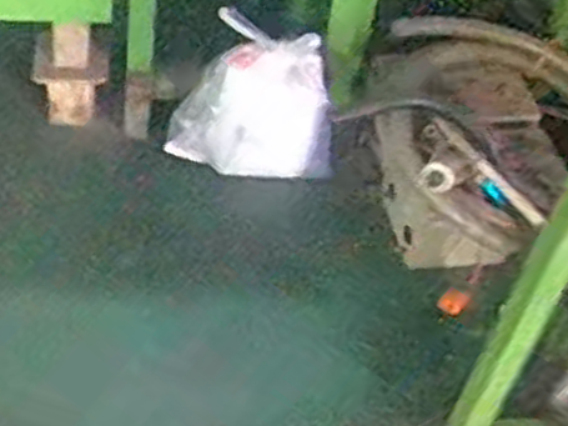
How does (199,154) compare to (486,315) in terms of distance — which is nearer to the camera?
(486,315)

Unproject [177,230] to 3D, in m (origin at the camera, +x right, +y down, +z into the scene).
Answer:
(-0.227, 0.037, 2.044)

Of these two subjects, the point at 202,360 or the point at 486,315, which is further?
the point at 202,360

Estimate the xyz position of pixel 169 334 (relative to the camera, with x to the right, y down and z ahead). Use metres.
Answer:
(-0.241, 0.251, 2.006)

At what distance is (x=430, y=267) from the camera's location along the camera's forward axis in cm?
196.1

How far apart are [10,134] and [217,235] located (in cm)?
49.6

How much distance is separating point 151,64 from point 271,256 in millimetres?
469

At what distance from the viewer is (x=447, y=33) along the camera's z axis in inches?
80.14

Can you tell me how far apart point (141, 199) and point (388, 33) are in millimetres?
622

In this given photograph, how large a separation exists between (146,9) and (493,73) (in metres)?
0.748

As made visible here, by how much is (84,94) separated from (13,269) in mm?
414

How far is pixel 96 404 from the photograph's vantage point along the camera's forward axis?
202.2 centimetres

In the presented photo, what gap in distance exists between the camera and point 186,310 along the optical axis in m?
2.007

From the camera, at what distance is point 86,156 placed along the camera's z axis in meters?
2.043

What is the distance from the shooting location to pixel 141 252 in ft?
6.678

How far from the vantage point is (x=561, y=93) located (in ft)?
6.917

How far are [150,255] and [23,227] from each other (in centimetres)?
28.8

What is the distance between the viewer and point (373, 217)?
6.457 ft

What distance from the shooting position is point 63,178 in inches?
80.31

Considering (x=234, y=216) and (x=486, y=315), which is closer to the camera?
(x=486, y=315)

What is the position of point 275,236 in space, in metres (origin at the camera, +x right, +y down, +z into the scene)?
(-0.020, 0.048, 1.998)
